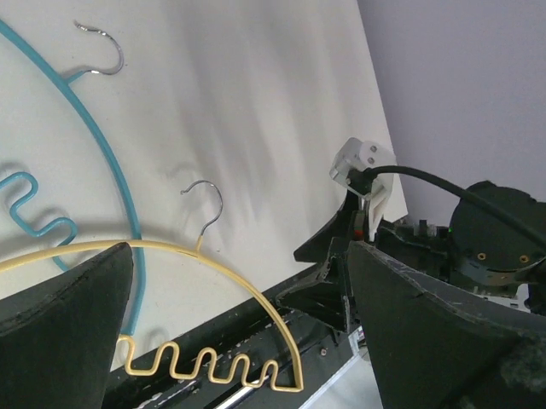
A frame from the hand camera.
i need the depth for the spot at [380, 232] 0.328 m
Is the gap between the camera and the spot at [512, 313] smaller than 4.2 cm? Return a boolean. false
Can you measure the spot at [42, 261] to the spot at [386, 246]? 0.291 m
